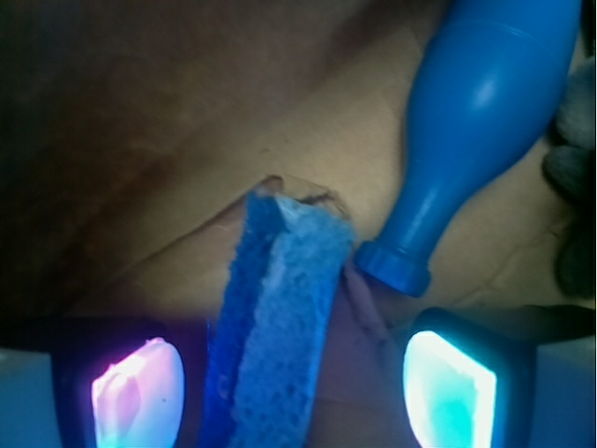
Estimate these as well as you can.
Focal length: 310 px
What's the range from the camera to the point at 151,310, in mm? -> 89 millimetres or so.
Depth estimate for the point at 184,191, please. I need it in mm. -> The camera is 90 millimetres from the point at 184,191.
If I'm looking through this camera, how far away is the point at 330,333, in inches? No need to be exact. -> That's 3 inches.
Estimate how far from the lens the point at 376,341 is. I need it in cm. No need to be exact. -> Approximately 8 centimetres.
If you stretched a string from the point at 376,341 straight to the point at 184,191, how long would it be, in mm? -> Roughly 68 millimetres in a straight line.
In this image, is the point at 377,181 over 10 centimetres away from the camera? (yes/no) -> no
